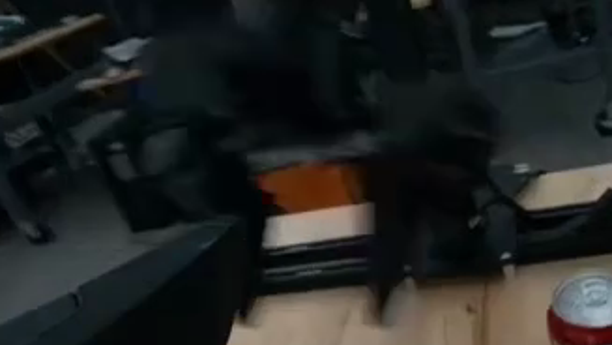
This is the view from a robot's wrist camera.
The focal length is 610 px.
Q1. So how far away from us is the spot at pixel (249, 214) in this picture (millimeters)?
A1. 319 millimeters

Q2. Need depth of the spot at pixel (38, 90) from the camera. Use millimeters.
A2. 3826 millimeters

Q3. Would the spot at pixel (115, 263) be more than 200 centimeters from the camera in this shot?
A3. yes

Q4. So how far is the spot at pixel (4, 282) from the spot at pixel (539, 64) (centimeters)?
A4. 273.0 centimeters

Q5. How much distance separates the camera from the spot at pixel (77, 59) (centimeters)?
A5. 391.3 centimeters

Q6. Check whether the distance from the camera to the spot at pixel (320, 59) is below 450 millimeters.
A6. yes

